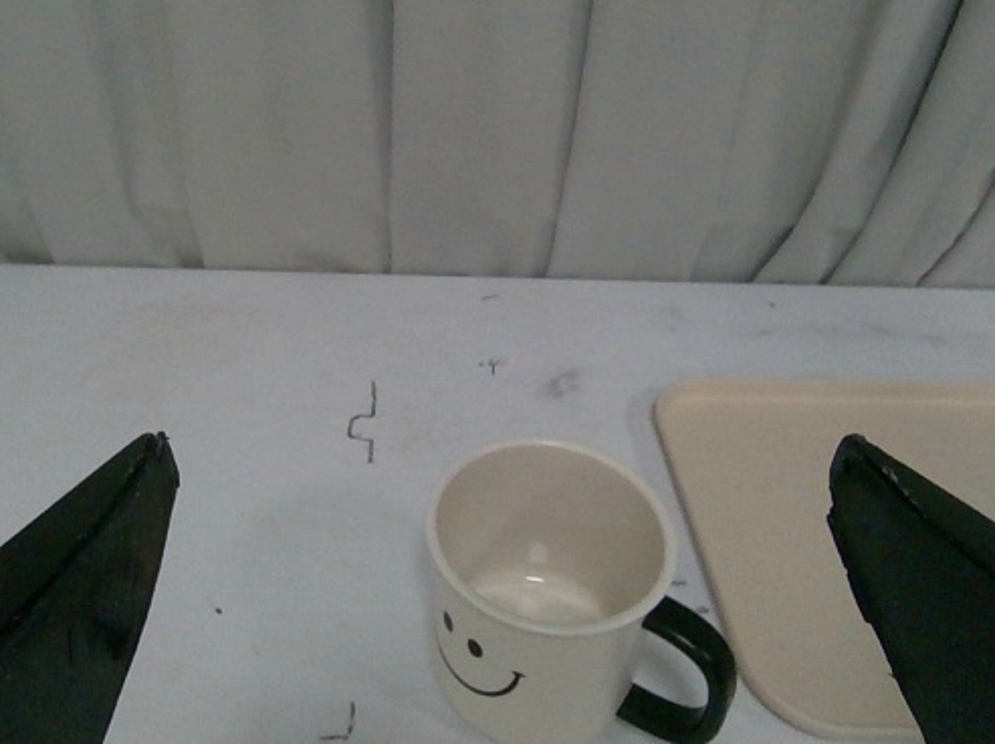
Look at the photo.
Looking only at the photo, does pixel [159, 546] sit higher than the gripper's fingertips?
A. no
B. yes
A.
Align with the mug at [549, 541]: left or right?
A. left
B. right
B.
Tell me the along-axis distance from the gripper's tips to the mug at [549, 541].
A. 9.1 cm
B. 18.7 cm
B.
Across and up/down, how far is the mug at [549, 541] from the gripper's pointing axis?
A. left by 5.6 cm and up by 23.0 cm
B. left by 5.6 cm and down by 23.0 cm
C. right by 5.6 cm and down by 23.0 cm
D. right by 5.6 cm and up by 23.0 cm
C.
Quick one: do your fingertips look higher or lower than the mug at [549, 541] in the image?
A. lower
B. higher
B.
